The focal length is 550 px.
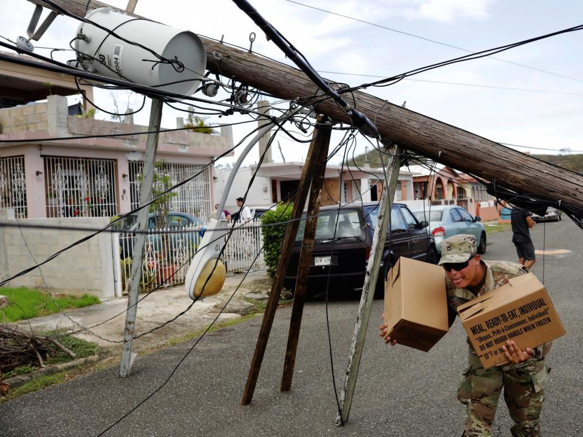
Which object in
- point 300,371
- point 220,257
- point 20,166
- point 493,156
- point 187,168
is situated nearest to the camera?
point 493,156

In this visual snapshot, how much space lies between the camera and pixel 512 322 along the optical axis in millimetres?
3318

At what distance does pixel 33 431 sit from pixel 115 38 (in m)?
3.48

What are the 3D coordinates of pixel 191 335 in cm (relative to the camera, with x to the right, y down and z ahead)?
(-145, 170, 806)

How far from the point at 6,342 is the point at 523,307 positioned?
5.79m

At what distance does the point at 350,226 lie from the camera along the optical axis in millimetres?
9953

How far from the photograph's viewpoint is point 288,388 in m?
5.52

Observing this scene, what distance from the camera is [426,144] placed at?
4539 mm

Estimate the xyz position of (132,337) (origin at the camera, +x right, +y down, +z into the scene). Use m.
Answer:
(-1.79, 1.34, 6.24)

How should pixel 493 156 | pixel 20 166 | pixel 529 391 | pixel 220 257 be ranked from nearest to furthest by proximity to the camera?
pixel 529 391 → pixel 493 156 → pixel 220 257 → pixel 20 166

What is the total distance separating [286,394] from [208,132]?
594 inches

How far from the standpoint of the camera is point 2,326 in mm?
6648

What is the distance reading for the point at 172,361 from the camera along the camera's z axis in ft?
22.1

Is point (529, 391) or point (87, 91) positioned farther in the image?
point (87, 91)

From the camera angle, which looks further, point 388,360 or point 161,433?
point 388,360

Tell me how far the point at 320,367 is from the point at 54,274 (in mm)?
6364

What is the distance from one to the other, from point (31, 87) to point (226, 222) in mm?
16423

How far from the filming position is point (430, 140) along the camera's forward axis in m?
4.52

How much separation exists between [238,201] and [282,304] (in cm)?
738

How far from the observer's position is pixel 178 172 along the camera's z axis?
17.8m

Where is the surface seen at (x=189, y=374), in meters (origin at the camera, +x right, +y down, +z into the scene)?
(-1.14, 1.75, 6.21)

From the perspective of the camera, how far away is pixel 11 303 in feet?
30.3

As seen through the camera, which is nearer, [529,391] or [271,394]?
[529,391]
